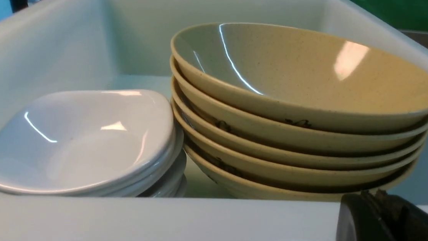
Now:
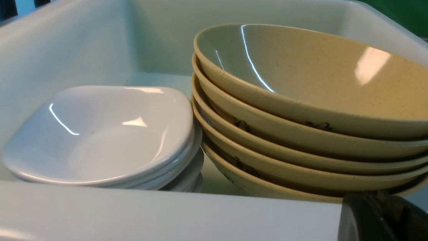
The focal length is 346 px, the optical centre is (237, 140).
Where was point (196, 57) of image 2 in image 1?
[174, 59]
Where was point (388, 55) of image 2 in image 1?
[367, 48]
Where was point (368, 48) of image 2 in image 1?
[347, 42]
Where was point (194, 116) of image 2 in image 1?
[174, 118]
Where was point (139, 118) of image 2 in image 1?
[119, 123]
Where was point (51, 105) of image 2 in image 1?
[26, 113]
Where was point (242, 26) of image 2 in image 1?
[220, 25]
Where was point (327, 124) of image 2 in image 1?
[306, 121]
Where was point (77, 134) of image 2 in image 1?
[55, 141]
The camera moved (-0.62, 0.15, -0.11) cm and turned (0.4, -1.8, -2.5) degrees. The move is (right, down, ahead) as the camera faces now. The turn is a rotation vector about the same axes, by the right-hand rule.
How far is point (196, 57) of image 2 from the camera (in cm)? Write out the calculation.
Same point in image 1: (174, 59)
Lens distortion: small
Without the rotation = (174, 59) rotated by (-0.4, 1.8, 2.5) degrees = (189, 60)
Shift in x = 189 − 196 = -7 px, too small to triangulate
Depth ≈ 28.4 cm
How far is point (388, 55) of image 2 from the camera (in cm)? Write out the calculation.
Same point in image 1: (367, 48)
Lens distortion: small
Without the rotation = (367, 48) rotated by (-0.4, 1.8, 2.5) degrees = (383, 55)
Shift in x = 383 − 388 = -5 px, too small to triangulate
Depth ≈ 36.1 cm
